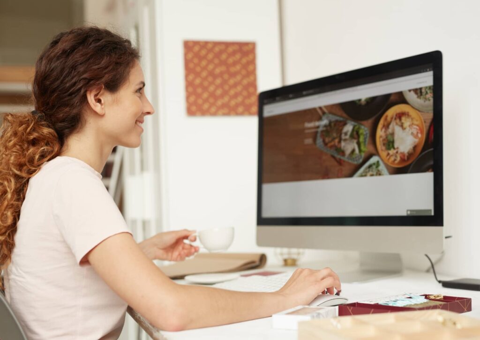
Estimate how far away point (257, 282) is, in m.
1.230
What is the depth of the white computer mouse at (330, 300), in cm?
92.1
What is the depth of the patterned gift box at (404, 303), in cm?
83.6
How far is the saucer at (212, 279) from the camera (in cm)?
133.9
